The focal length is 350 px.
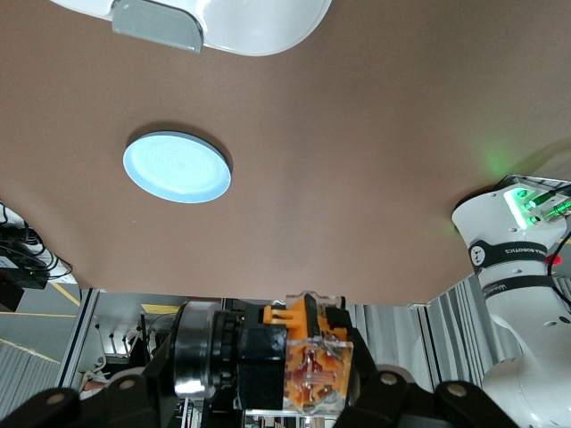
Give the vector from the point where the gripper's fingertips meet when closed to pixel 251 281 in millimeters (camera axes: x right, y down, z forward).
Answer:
(-104, 149, 931)

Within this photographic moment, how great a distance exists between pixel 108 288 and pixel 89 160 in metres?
0.697

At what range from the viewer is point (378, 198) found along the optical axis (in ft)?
2.330

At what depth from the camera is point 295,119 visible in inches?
21.07

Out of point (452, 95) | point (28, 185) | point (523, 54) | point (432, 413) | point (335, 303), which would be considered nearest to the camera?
point (432, 413)

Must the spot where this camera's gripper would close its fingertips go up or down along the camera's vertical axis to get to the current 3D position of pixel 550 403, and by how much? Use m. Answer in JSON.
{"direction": "down", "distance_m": 0.212}

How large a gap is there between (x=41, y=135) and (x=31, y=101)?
0.241ft

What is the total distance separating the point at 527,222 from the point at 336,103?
42.7 centimetres

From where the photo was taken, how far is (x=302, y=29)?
26.2 centimetres

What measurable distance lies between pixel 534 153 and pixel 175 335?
2.230 ft

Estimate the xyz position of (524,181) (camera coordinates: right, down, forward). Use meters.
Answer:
(0.447, -0.064, 0.646)

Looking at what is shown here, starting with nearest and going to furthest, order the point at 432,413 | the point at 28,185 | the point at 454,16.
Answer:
the point at 432,413 → the point at 454,16 → the point at 28,185

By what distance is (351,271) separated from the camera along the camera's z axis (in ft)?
3.370

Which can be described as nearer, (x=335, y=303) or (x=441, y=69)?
(x=335, y=303)

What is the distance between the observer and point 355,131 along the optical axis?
554 mm

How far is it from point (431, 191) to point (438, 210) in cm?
8.2

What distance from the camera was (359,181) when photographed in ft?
2.181

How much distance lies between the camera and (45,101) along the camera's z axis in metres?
0.507

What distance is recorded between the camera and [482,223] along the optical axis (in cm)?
66.7

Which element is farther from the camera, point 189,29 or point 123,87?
point 123,87

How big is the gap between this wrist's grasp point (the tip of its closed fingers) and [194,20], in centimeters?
23.0

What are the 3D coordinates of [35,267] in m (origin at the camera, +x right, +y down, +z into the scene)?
(-0.740, 0.154, 1.003)

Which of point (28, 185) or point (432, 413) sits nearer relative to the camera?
point (432, 413)

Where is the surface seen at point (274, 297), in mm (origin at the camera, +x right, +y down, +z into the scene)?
(-46, 290, 1223)

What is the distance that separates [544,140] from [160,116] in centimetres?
62.4

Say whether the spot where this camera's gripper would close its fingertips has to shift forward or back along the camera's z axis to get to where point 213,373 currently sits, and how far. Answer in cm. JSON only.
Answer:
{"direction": "back", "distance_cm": 4.1}

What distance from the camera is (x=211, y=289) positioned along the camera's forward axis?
1.158 metres
